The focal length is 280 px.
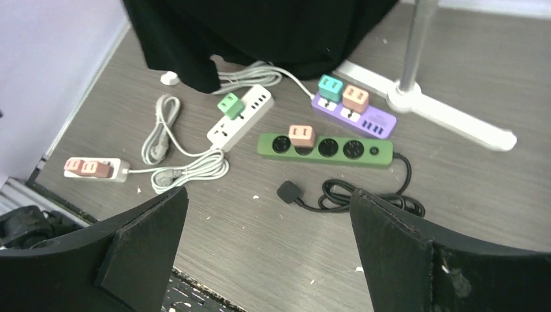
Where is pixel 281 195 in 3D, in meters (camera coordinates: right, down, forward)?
(0.017, 0.064, 0.500)

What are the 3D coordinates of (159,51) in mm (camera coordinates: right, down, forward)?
(-170, -162, 421)

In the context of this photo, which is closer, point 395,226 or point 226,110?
point 395,226

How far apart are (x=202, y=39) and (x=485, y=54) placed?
1.680ft

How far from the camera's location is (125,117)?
0.709 metres

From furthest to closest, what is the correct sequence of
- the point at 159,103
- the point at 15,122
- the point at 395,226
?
the point at 15,122
the point at 159,103
the point at 395,226

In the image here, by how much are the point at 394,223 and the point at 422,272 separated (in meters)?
0.020

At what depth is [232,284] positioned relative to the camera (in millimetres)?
513

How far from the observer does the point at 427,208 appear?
1.524 ft

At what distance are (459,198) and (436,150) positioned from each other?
8.8 centimetres

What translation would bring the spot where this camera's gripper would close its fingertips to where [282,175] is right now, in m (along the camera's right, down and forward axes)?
(0.024, 0.013, 0.402)

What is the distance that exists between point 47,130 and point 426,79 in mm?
974

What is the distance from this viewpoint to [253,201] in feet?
1.807

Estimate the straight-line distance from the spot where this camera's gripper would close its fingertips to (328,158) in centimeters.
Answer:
37.4

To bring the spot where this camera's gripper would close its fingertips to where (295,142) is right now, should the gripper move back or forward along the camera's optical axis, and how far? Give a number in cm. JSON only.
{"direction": "forward", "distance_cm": 35.4}

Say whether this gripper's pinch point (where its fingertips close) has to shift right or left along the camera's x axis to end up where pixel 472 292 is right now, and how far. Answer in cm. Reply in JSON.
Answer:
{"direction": "right", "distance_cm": 4.5}

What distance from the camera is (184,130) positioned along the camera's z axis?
64.6 centimetres

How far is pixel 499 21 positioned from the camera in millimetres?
531

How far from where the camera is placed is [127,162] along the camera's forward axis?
2.147 ft

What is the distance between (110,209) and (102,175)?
8.5 cm

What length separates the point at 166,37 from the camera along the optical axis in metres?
0.379

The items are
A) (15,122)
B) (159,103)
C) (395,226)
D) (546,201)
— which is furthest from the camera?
(15,122)

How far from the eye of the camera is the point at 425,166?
0.486 metres

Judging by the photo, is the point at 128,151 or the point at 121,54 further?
the point at 121,54

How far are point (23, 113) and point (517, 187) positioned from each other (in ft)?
3.583

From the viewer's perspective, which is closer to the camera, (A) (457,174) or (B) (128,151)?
(A) (457,174)

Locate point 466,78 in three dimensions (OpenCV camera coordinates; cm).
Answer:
(35.9, -14.9, 51.3)
